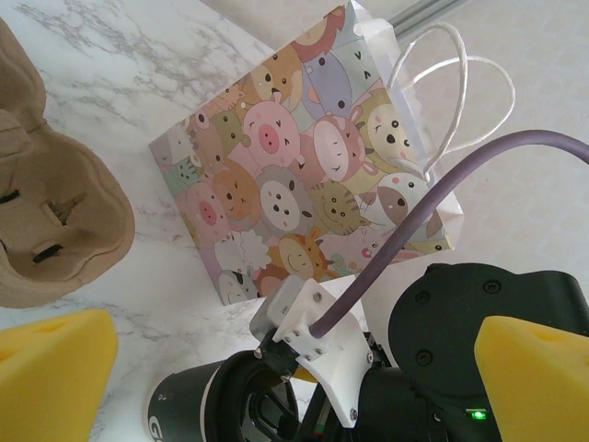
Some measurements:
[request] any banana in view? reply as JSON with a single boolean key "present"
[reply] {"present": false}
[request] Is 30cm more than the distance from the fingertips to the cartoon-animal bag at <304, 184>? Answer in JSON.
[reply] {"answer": true}
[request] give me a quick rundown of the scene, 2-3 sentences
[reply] A paper bag printed with cartoon animals and fitted with white handles lies on a white marble-look surface. A brown molded-pulp holder is at the left, and a dark cup is near the bottom next to black robot hardware with a white bracket and a purple cable. Yellow gripper fingers show at both lower edges.
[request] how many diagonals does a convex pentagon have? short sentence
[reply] A convex pentagon has five diagonals.
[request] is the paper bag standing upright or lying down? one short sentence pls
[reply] The paper bag is lying down on its side.
